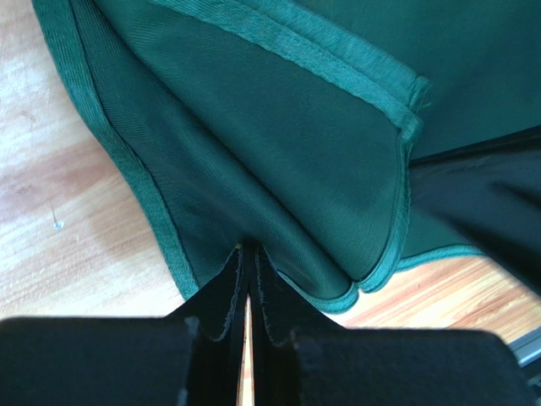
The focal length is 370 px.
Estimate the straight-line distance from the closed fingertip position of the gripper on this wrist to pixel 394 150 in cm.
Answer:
7.2

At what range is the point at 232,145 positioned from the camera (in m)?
0.12

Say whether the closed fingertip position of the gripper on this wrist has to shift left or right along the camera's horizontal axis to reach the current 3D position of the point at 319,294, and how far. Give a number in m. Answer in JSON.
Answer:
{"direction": "right", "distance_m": 0.029}

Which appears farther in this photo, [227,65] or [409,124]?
[409,124]

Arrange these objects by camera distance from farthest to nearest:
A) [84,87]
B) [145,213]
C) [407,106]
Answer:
[407,106]
[145,213]
[84,87]

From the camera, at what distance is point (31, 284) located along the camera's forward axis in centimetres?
12.5

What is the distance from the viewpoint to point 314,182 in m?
0.14

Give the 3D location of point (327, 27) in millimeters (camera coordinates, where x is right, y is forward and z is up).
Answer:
(19, 121, 58)

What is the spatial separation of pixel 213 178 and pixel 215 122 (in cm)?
1.9

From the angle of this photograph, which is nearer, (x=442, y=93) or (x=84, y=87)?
(x=84, y=87)

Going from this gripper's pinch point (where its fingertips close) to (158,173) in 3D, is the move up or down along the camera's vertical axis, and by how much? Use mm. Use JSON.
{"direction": "up", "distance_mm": 30}

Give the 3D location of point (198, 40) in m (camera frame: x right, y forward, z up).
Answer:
(-0.022, 0.109, 0.049)

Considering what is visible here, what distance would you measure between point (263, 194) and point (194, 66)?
5.0 centimetres

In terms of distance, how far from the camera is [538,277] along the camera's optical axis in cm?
12.7

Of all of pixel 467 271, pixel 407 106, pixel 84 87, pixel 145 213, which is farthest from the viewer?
pixel 467 271

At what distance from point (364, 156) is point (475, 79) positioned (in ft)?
0.20

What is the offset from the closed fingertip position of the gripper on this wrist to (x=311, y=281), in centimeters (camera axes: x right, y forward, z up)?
(2.6, 0.3, -1.3)

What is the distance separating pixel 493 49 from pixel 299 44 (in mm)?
88

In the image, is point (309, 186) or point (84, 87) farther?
point (309, 186)

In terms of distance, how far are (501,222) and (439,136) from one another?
48 mm

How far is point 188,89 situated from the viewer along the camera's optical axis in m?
0.11

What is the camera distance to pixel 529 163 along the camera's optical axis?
4.51 inches

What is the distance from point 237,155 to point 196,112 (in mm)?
21

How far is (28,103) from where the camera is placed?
0.10m

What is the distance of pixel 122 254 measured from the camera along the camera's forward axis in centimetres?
13.3

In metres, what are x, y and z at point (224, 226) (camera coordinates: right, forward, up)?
(-0.018, 0.139, -0.009)

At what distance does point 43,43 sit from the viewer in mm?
95
